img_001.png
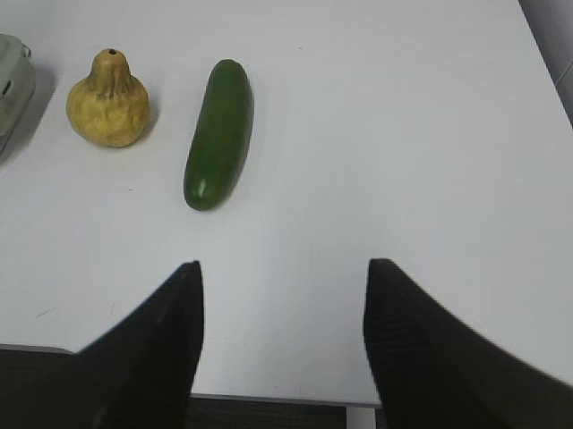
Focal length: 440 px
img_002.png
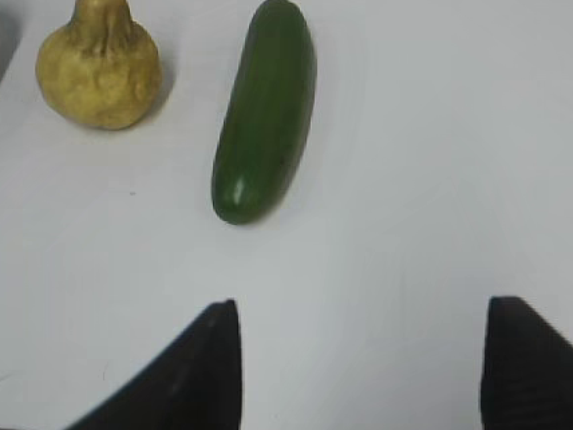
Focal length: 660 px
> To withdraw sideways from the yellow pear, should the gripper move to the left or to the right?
right
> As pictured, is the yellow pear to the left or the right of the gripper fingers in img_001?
left
